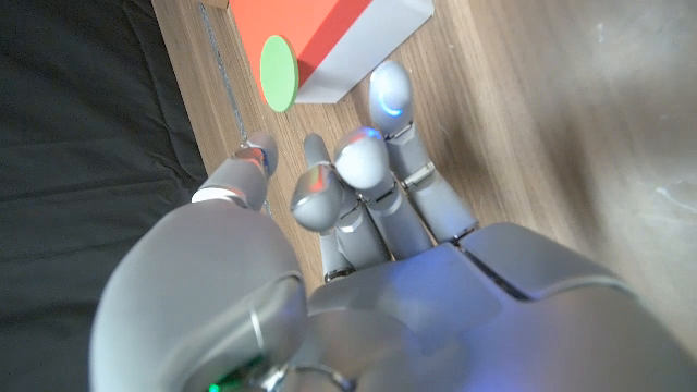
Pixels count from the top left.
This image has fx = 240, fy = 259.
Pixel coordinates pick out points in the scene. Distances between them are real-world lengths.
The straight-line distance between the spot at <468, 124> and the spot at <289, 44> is 5.1 inches.
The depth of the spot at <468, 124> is 6.6 inches.
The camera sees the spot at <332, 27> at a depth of 5.7 inches.
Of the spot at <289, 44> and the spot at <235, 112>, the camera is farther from the spot at <235, 112>.
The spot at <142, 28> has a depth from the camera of 23.0 inches.
